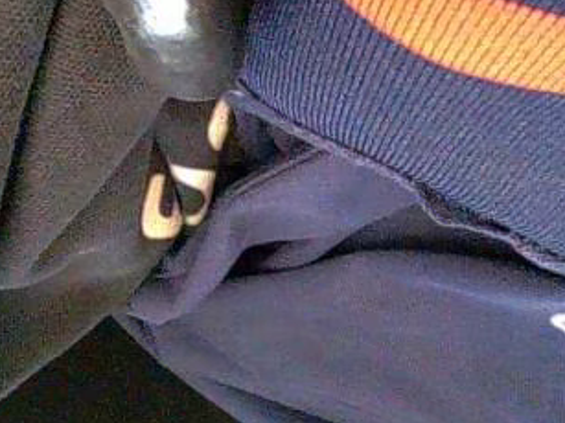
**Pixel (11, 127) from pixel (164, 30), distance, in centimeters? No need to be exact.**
4

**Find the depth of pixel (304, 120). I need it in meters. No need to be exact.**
0.09

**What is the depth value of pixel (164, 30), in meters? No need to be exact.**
0.08

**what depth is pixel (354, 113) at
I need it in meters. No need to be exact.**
0.09

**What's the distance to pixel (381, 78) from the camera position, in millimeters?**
82

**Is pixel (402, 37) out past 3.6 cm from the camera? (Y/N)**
Y

